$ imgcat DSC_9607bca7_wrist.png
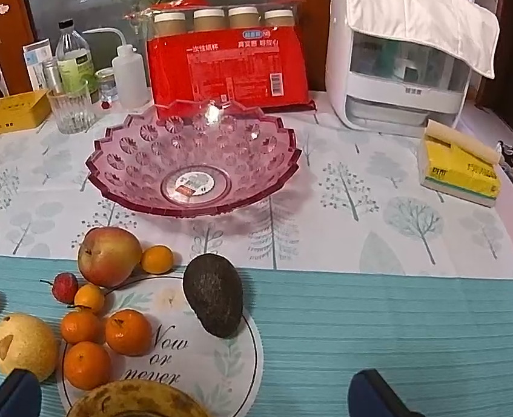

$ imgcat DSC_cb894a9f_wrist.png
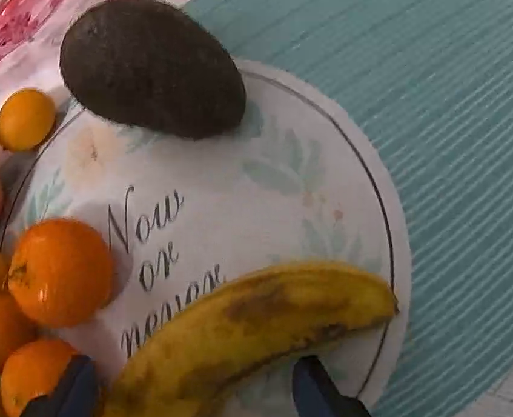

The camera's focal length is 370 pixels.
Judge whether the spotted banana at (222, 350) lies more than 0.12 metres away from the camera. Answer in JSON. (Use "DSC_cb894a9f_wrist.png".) {"answer": false}
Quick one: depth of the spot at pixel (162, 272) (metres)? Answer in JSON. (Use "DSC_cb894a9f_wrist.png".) {"answer_m": 0.143}
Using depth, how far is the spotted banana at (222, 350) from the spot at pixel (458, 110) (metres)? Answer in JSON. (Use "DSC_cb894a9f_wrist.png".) {"answer_m": 0.132}
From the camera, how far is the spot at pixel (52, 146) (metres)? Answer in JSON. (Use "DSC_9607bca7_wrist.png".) {"answer_m": 0.603}
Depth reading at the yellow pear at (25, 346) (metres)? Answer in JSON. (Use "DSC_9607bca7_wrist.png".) {"answer_m": 0.262}
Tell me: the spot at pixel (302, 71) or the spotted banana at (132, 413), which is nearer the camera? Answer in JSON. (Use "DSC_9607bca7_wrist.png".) {"answer": "spotted banana at (132, 413)"}
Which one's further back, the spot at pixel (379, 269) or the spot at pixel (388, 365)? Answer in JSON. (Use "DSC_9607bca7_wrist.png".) {"answer": "spot at pixel (379, 269)"}
